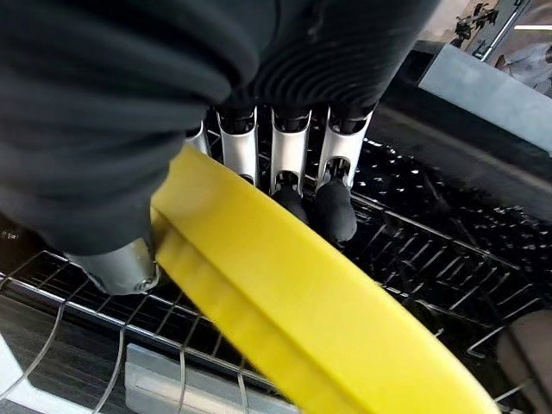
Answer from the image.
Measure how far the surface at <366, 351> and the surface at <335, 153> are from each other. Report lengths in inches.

3.1 inches

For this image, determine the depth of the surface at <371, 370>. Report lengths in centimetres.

8.0 centimetres

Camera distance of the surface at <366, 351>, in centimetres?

8.1 centimetres

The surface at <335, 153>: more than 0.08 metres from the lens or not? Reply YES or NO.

YES

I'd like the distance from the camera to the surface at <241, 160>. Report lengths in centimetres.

12.5 centimetres

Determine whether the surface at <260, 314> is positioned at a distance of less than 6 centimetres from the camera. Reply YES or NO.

NO

